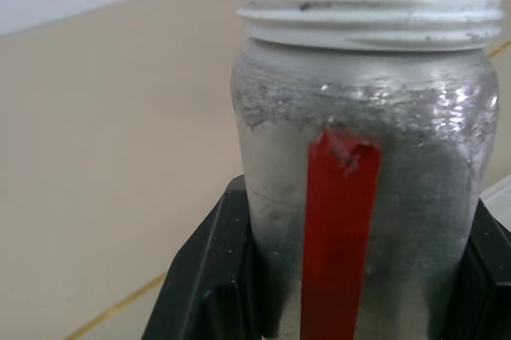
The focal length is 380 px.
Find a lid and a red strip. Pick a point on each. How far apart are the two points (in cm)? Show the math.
Lid: at (337, 13), depth ≈ 5.4 cm
Red strip: at (327, 279), depth ≈ 6.0 cm
Gap in the image plane ≈ 4.0 cm
Depth gap = 6.0 − 5.4 = 0.6 cm
Straight-line distance = √(gap in the image plane² + depth gap²) = √(4.0² + 0.6²) = 4.0 cm
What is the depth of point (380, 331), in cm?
6.5
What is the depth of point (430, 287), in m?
0.063
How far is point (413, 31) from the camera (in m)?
0.054
